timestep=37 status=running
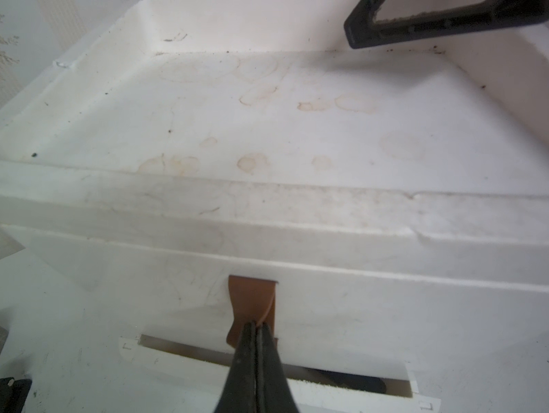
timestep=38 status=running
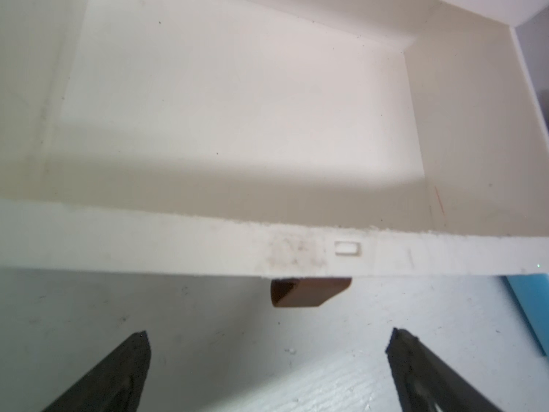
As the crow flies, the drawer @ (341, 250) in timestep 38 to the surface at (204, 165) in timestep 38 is 9.6 cm.
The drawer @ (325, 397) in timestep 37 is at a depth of 18.6 cm.
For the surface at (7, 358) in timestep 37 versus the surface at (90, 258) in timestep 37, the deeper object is the surface at (7, 358) in timestep 37.
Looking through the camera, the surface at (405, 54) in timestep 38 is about 20.1 cm away.
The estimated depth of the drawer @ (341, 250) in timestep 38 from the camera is 7.3 cm.
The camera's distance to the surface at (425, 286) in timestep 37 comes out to 8.5 cm.
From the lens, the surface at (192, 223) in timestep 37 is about 7.6 cm away.
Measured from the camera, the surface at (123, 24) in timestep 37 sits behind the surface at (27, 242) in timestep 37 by 5.7 cm.
